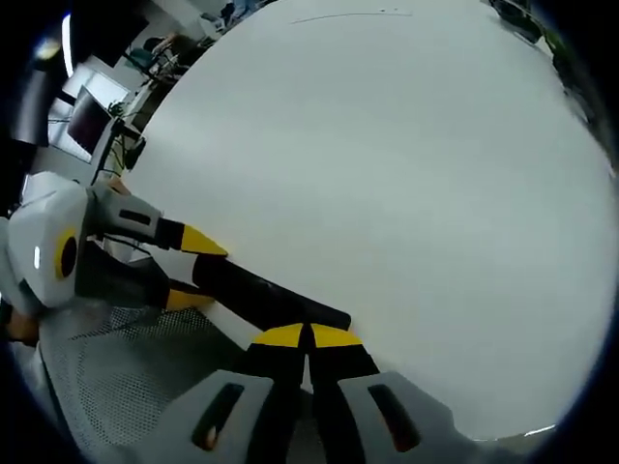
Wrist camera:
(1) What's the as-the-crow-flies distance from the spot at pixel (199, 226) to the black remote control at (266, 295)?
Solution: 11.6 centimetres.
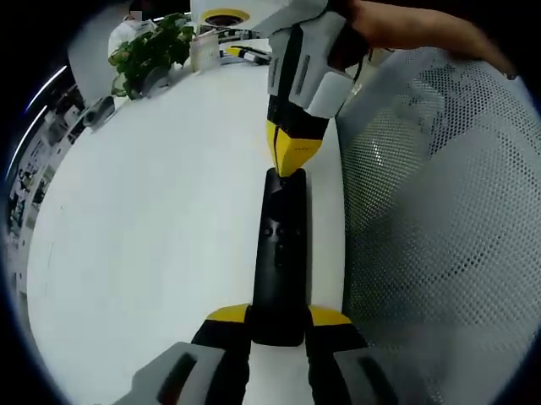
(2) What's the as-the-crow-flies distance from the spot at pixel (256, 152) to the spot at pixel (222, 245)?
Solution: 11.1 centimetres.
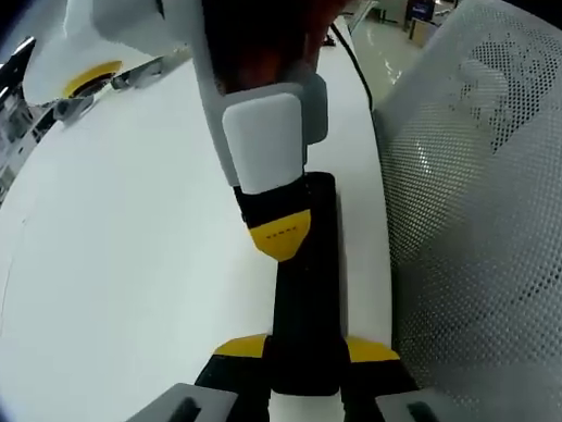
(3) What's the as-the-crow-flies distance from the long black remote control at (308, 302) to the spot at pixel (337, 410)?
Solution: 6.8 centimetres.
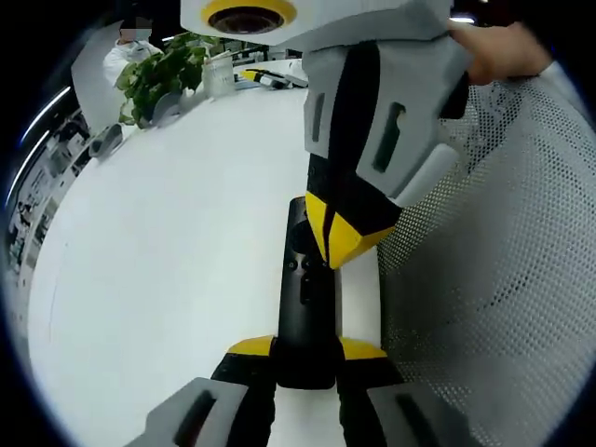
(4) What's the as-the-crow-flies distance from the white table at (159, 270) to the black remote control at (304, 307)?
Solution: 14.3 centimetres.
